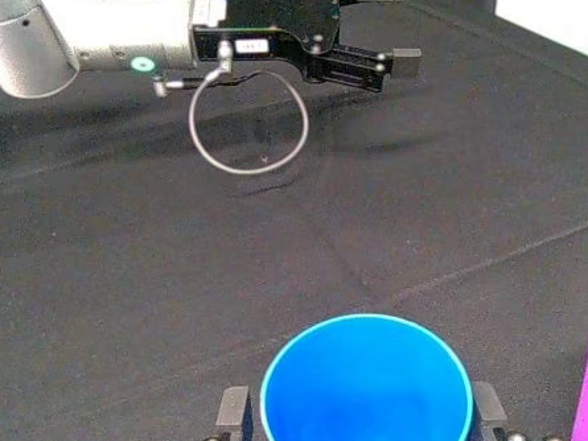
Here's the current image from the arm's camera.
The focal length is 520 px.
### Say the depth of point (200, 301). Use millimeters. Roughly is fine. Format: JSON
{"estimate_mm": 309}

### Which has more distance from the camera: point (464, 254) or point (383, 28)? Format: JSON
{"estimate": "point (383, 28)"}

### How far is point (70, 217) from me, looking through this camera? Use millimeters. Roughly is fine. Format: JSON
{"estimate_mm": 395}

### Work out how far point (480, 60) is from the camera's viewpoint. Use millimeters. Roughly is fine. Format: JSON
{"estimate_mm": 545}

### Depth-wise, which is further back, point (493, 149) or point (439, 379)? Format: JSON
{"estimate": "point (493, 149)"}

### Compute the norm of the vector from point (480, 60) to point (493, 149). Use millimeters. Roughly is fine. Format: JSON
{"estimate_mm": 183}

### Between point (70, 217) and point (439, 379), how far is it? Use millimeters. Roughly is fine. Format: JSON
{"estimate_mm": 314}

